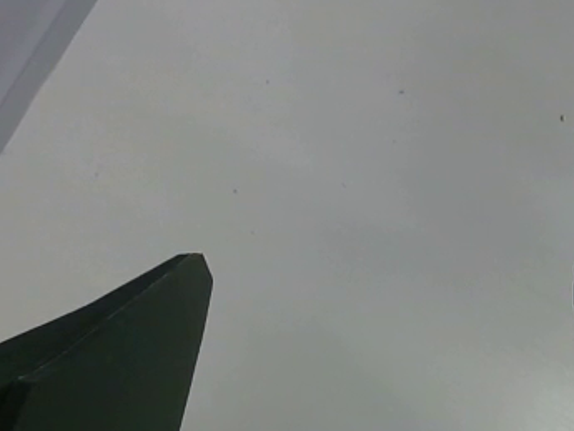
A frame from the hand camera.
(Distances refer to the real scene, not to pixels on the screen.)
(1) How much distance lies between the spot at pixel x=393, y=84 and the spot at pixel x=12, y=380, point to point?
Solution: 12.8 inches
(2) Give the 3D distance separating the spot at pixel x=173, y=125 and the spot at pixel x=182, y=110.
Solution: 0.4 inches
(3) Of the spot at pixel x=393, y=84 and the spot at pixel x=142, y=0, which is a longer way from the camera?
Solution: The spot at pixel x=142, y=0
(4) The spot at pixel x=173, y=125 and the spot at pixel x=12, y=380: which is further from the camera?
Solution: The spot at pixel x=173, y=125
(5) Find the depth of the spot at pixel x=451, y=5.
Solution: 14.7 inches
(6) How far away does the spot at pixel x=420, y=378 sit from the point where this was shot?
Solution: 13.8 inches
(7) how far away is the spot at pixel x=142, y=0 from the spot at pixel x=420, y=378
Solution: 11.8 inches
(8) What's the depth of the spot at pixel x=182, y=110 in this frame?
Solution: 16.6 inches
